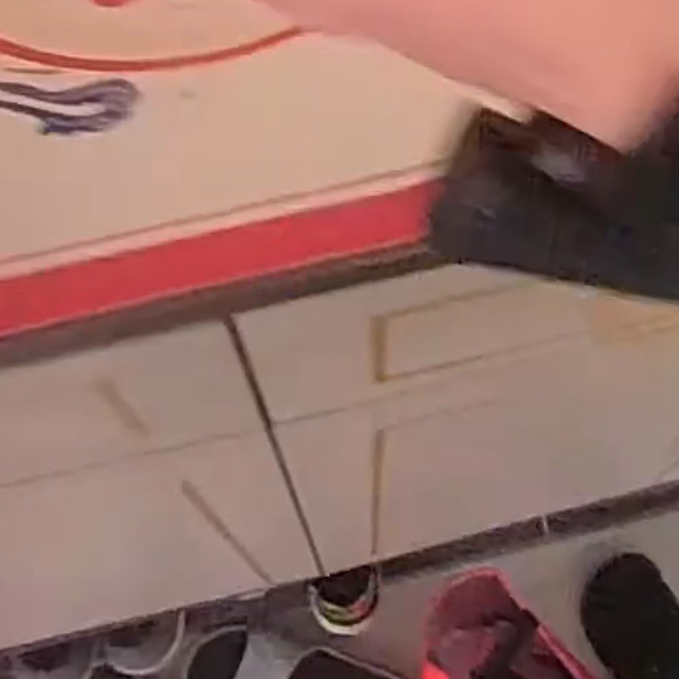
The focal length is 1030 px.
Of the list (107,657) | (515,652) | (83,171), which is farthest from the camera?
(107,657)

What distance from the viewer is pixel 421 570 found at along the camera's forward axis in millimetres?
1159

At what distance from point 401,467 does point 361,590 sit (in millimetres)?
149

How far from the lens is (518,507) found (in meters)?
1.088

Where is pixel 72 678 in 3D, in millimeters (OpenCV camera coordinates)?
(-304, 387, 1189)

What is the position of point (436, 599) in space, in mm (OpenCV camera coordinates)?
(108, 289, 1138)

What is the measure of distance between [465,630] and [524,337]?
29.86 inches

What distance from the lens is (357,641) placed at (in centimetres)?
124.3

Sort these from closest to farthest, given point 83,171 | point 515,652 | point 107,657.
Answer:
point 83,171 < point 515,652 < point 107,657

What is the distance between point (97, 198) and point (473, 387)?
29.99 inches

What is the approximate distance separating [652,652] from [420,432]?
441 mm

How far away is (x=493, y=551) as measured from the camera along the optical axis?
1110mm

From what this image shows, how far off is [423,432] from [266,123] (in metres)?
0.750

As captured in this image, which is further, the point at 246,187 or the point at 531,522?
the point at 531,522

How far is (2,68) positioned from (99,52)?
0.119 ft

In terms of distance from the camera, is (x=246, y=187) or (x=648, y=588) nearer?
(x=246, y=187)

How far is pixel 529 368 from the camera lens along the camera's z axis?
1.072 metres

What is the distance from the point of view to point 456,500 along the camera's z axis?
1.087 metres

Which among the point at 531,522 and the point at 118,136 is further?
the point at 531,522

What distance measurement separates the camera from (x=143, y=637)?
1.194m

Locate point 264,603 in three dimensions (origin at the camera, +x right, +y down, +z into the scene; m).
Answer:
(-0.089, 0.316, 1.235)

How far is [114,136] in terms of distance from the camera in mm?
346

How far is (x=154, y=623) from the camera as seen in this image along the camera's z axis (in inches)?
47.07
